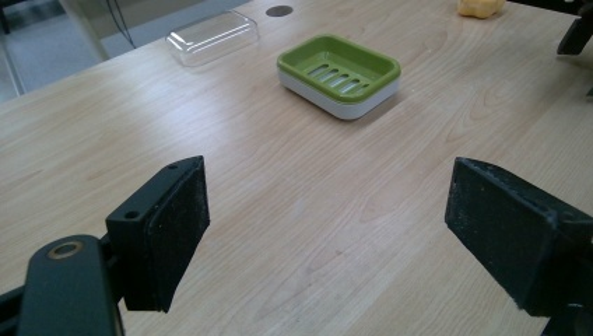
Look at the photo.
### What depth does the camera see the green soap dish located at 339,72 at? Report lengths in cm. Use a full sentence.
The green soap dish located at 339,72 sits 37.8 centimetres from the camera.

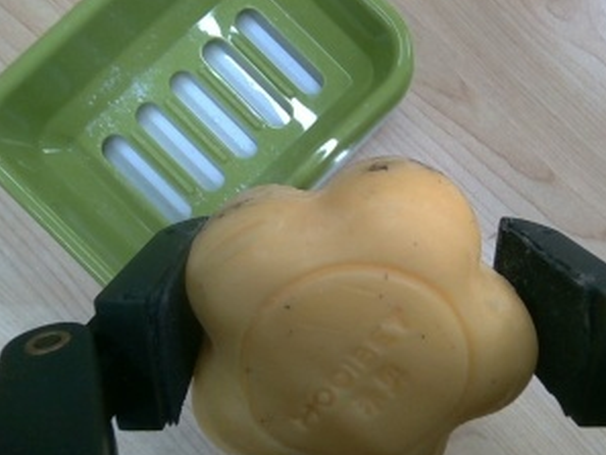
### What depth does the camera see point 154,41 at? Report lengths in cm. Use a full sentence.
Point 154,41 sits 16.4 centimetres from the camera.

